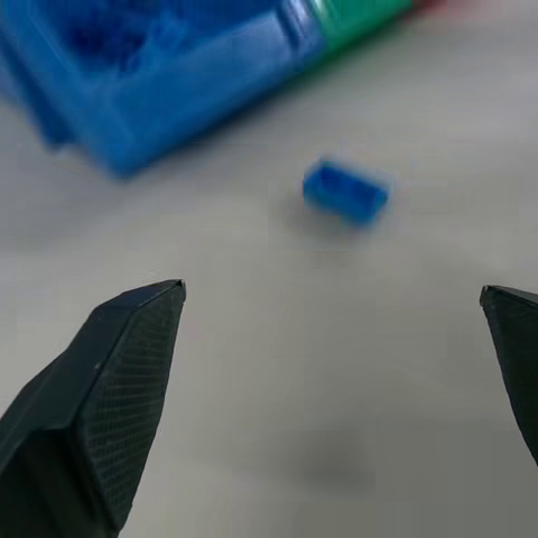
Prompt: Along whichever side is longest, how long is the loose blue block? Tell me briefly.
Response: I'd put the loose blue block at 32 mm.

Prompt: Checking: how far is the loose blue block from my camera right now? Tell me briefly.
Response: The loose blue block sits about 166 mm away.

